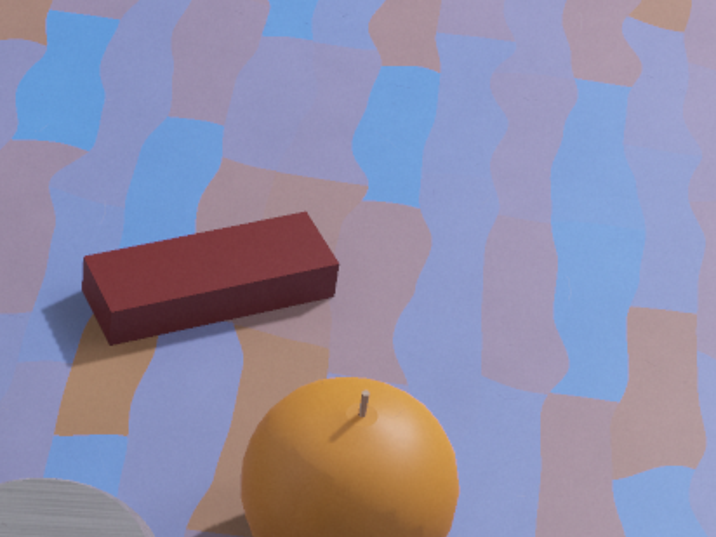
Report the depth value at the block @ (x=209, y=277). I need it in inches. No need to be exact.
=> Roughly 31 inches.
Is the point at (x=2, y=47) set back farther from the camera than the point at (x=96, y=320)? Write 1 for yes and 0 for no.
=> 1
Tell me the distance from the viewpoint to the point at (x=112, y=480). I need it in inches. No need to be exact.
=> Roughly 29 inches.
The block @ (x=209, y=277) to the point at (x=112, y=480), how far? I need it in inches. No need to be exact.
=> Roughly 4 inches.
